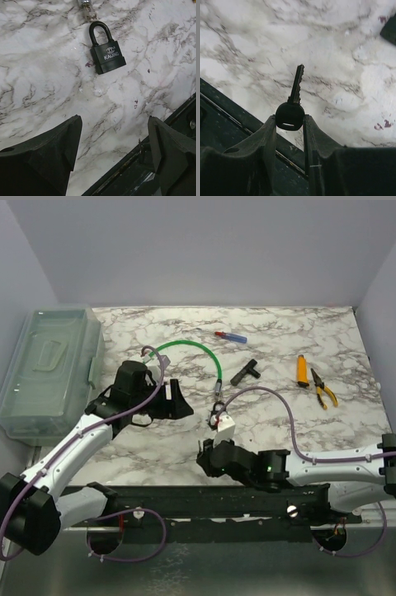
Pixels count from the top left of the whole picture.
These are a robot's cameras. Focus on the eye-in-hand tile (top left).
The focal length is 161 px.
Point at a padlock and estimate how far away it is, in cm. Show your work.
Pixel: (107, 53)
Edge pixels: (94, 21), (112, 70)
Span in pixels = √((112 - 94)² + (70 - 21)²) = 52 px
Real span ≈ 8.9 cm
Distance = focal length · real span / span in pixels = 161 · 8.9 / 52 = 27.6 cm
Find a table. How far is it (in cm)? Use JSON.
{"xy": [38, 81], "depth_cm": 24.2}
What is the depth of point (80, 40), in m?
0.28
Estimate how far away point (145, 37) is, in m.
0.36
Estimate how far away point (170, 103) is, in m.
0.43
